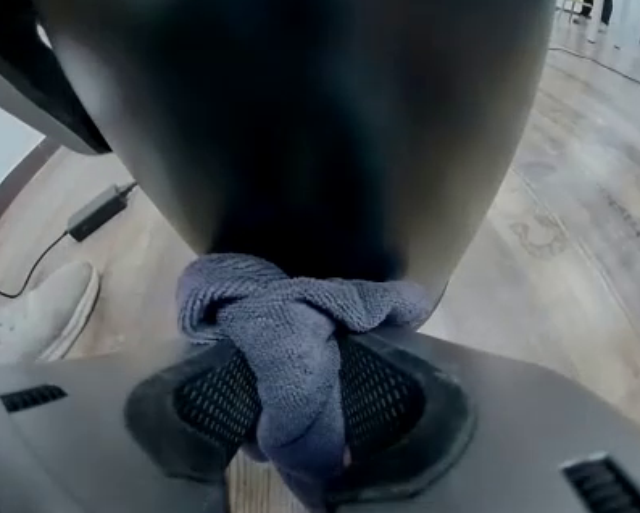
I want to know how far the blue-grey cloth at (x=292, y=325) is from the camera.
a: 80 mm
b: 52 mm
a
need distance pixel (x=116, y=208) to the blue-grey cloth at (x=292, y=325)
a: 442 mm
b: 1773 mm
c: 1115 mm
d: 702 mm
a
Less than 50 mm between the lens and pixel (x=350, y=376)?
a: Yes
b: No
b
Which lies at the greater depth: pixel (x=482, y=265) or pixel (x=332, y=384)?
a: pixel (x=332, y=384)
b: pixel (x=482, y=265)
b
